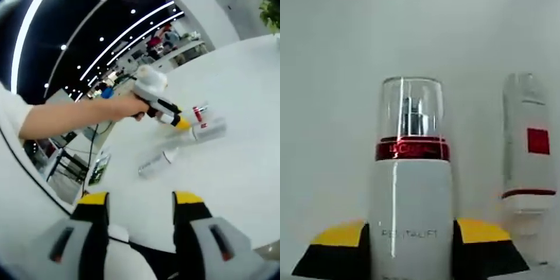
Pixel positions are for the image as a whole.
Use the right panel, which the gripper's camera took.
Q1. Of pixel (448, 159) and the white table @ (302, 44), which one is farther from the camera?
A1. Of the white table @ (302, 44) and pixel (448, 159), the more remote from the camera is the white table @ (302, 44).

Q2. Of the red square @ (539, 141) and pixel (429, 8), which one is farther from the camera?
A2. Of pixel (429, 8) and the red square @ (539, 141), the more remote from the camera is pixel (429, 8).

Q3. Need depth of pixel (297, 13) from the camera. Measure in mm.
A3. From the lens, pixel (297, 13) is about 204 millimeters away.

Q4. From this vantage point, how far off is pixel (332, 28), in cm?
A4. From where the picture was taken, pixel (332, 28) is about 19.0 centimeters away.

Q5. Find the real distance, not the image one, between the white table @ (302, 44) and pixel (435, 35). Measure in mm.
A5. Straight-line distance, the white table @ (302, 44) to pixel (435, 35): 129 millimeters.

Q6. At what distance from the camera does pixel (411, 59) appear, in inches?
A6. The camera sees pixel (411, 59) at a depth of 6.8 inches.

